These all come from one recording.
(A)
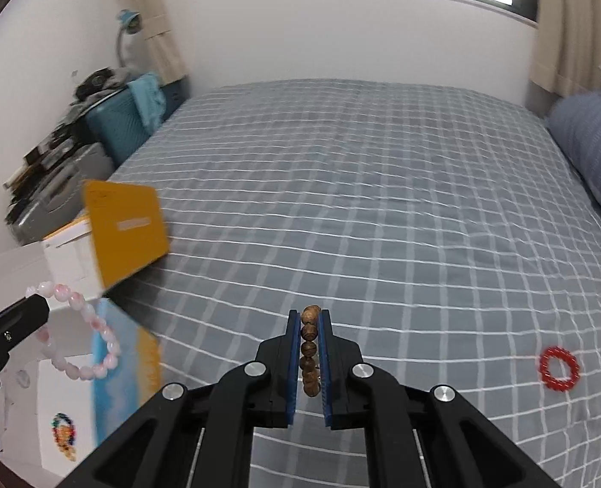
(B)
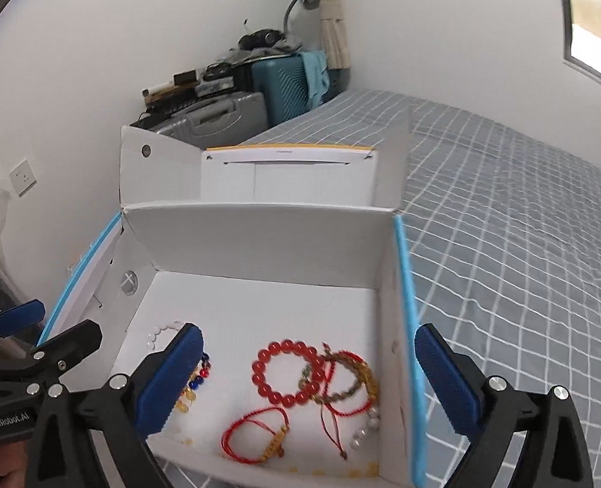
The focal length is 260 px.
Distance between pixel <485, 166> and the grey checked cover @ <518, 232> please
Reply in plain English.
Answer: Roughly 0.300 m in a straight line.
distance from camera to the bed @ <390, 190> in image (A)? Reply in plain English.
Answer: It's roughly 0.466 m from the lens.
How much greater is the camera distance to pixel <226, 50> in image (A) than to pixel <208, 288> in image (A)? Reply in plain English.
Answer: The gap is 0.490 m.
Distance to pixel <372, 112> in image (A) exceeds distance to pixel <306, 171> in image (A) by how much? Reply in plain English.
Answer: 0.142 m more distance.
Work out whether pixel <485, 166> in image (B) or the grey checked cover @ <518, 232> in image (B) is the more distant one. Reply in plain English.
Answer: The more distant is pixel <485, 166> in image (B).
